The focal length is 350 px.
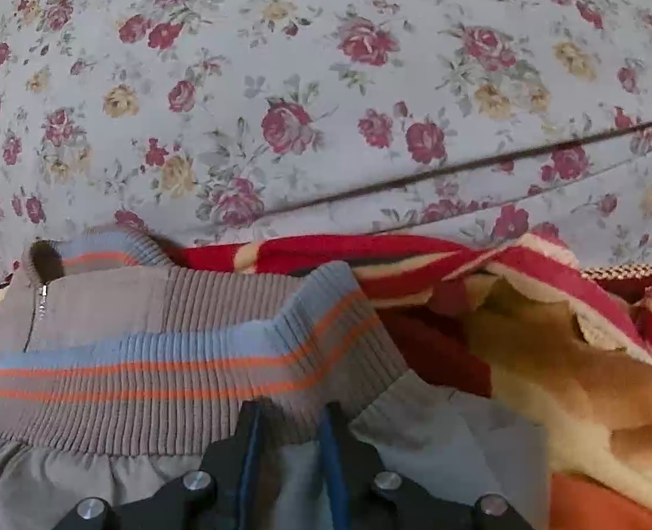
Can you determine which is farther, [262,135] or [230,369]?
[262,135]

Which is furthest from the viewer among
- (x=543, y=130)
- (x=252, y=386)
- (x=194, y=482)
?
(x=543, y=130)

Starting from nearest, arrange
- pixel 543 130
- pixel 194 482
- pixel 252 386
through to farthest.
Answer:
pixel 194 482 < pixel 252 386 < pixel 543 130

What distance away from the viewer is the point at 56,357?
11.7cm

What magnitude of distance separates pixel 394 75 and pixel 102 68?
0.570 feet

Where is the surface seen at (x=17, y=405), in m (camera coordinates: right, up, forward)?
(-0.137, -0.057, 0.101)

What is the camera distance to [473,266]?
0.456 feet

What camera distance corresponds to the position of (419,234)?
0.17 metres

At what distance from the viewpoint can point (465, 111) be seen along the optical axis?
150mm

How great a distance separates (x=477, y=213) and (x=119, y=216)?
0.20 metres

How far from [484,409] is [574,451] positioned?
4.1 cm

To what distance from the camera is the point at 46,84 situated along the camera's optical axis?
6.63 inches

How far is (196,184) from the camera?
6.89 inches

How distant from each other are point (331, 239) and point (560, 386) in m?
0.12

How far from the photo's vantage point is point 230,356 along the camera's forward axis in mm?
118

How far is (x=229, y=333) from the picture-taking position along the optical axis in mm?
124

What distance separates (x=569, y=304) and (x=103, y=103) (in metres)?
0.26

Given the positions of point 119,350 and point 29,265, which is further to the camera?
point 29,265

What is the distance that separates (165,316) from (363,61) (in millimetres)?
149

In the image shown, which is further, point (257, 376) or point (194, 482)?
point (257, 376)

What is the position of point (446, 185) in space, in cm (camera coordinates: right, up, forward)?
(5.9, 4.1, 16.3)

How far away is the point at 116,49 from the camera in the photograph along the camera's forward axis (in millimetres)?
162

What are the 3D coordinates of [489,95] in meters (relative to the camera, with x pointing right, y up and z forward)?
(0.082, 0.087, 0.147)
